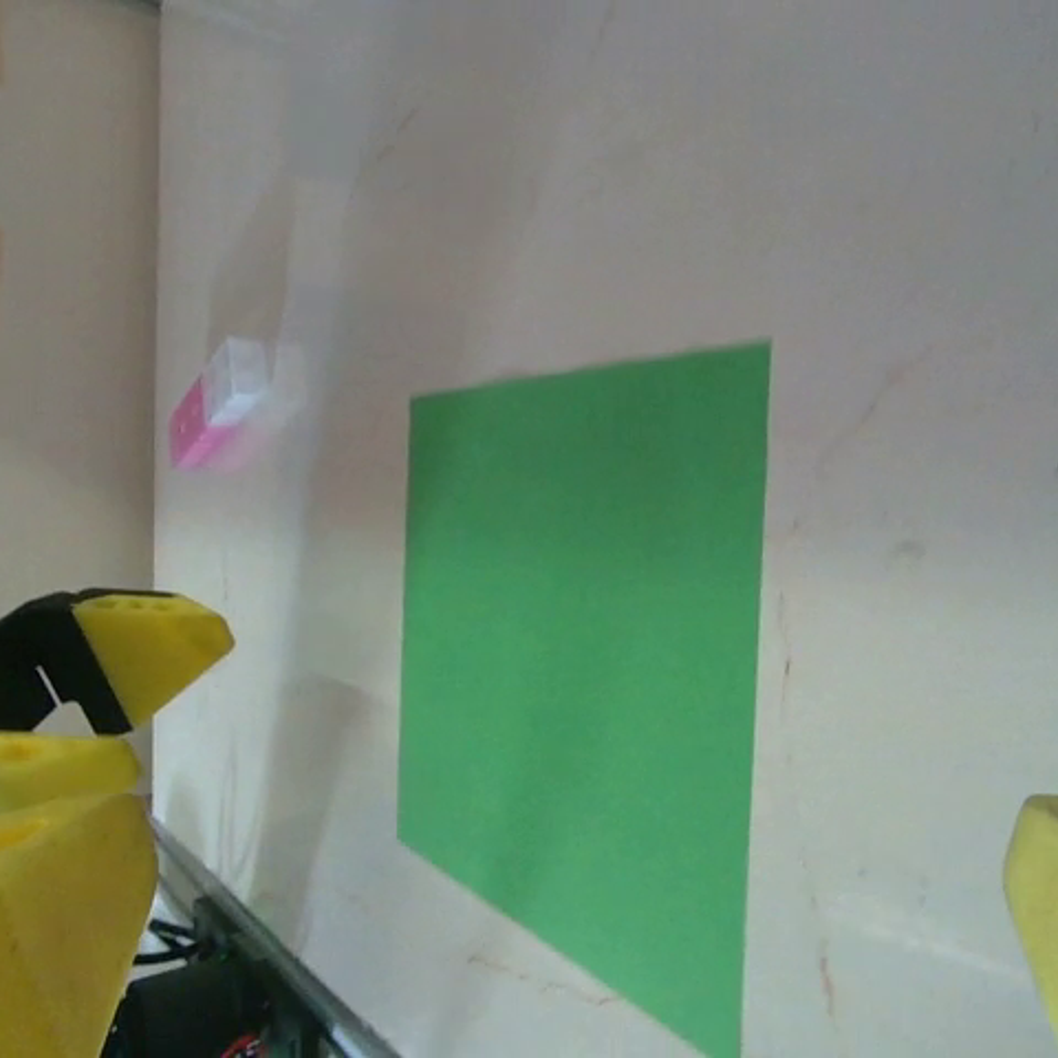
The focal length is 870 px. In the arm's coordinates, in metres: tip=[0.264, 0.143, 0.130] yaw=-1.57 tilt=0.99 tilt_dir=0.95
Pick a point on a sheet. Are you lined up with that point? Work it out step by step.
Sheet: at (585, 684)
Spot straight below the gripper: (1053, 720)
Offset right in the image ≈ -0.145 m
Offset up in the image ≈ -0.009 m, ignoring height (the point only appears above the landing spot because of the viewpoint)
Image right, in the arm's axes = (cos(yaw), sin(yaw)) = (cos(-1.57), sin(-1.57)) = (0.001, -1.000)
Image up, in the arm's axes = (-sin(yaw), cos(yaw)) = (1.000, 0.001)
Move = offset right · image right + offset up · image up = -0.145 · (0.001, -1.000) + (-0.009) · (1.000, 0.001) = (-0.009, 0.145) m
Target = tip + move = (0.264, 0.143) + (-0.009, 0.145) = (0.255, 0.288) m
Length of the move = √((-0.009)² + 0.145²) = 0.145 m
Lined up (within 0.02 m)? 0.145 ≥ 0.02, so no
